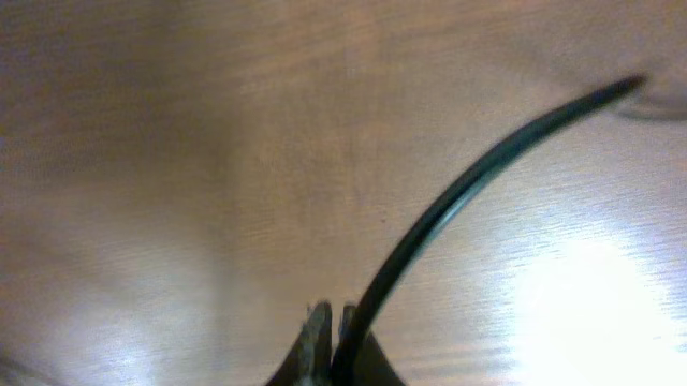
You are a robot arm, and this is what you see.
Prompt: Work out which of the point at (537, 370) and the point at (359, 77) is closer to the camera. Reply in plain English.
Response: Should be the point at (359, 77).

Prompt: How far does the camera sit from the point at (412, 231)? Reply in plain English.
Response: It's 153 mm away.

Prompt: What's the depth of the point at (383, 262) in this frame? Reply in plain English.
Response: Roughly 158 mm.

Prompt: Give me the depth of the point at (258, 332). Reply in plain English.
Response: I'd estimate 173 mm.

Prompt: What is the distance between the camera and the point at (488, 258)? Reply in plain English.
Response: That's 154 mm.

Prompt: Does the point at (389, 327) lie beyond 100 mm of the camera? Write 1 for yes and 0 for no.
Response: 1

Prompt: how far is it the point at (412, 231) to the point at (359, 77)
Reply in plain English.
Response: Best guess: 69 mm.

